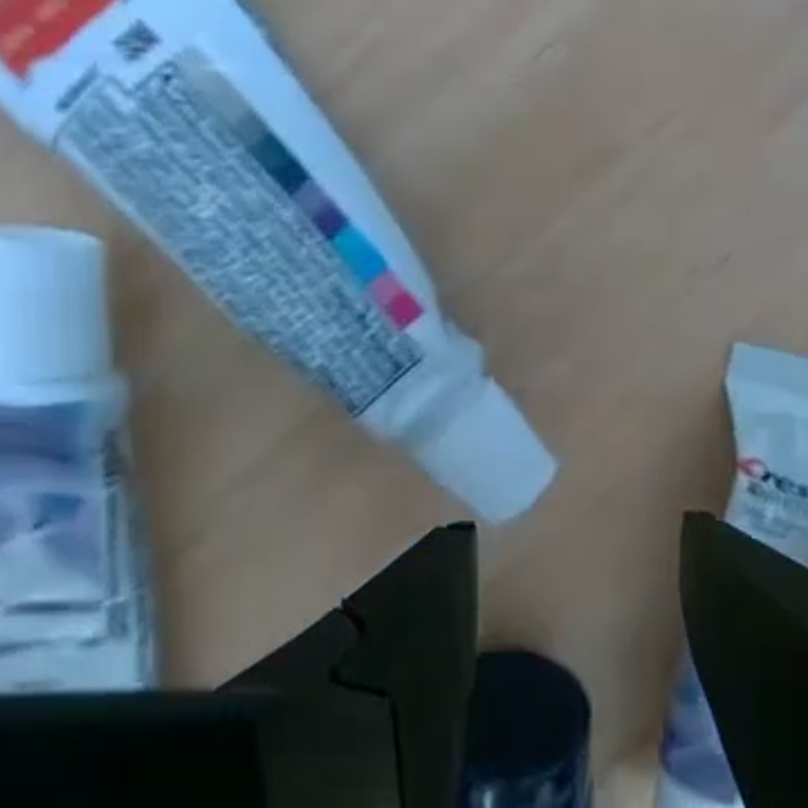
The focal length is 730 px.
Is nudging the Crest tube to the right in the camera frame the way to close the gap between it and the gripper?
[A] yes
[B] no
[B]

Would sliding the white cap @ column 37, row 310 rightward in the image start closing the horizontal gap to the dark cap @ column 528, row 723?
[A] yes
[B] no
[A]

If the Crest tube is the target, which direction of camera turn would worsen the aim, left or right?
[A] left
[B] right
[A]

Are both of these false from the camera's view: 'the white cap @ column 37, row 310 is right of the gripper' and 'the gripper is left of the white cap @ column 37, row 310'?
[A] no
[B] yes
[B]

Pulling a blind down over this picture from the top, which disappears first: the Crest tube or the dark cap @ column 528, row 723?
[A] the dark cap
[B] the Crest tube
[B]

